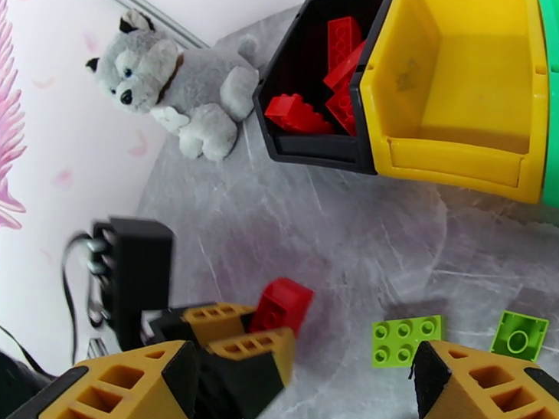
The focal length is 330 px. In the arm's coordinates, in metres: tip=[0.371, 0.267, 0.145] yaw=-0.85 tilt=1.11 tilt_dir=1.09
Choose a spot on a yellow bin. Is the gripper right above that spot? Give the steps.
Yellow bin: pixel (455, 80)
Where the gripper would land: (429, 351)
Gap right in the picture: about 0.069 m
Gap up in the picture: about 0.206 m
Picture right, in the arm's axes = (cos(yaw), sin(yaw)) = (cos(-0.85), sin(-0.85)) = (0.660, -0.751)
Picture up, in the arm's axes = (-sin(yaw), cos(yaw)) = (0.751, 0.660)
Move = gap right * picture right + gap up * picture up = 0.069 * (0.660, -0.751) + 0.206 * (0.751, 0.660) = (0.200, 0.084) m
New position = tip + move = (0.371, 0.267) + (0.200, 0.084) = (0.571, 0.351) m
Distance to move = sqrt(0.200^2 + 0.084^2) = 0.217 m
Lined up (within 0.02 m)? 0.217 >= 0.02, so no
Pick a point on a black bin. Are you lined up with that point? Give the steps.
Black bin: pixel (295, 70)
Where the gripper would land: (429, 351)
Gap right in the picture: about -0.066 m
Gap up in the picture: about 0.257 m
Picture right, in the arm's axes = (cos(yaw), sin(yaw)) = (cos(-0.85), sin(-0.85)) = (0.660, -0.751)
Picture up, in the arm's axes = (-sin(yaw), cos(yaw)) = (0.751, 0.660)
Move = gap right * picture right + gap up * picture up = -0.066 * (0.660, -0.751) + 0.257 * (0.751, 0.660) = (0.149, 0.219) m
New position = tip + move = (0.371, 0.267) + (0.149, 0.219) = (0.520, 0.486) m
Distance to move = sqrt(0.149^2 + 0.219^2) = 0.265 m
Lined up (within 0.02 m)? 0.265 >= 0.02, so no
